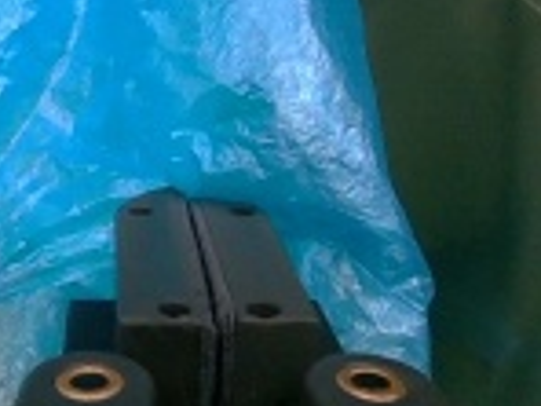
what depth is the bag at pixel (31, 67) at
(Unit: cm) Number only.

12.8

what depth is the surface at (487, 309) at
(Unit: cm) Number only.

25.5

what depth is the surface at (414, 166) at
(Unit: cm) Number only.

27.5

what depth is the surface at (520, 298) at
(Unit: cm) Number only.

24.0

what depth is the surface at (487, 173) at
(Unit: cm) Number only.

25.4

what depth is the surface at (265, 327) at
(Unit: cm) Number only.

8.1

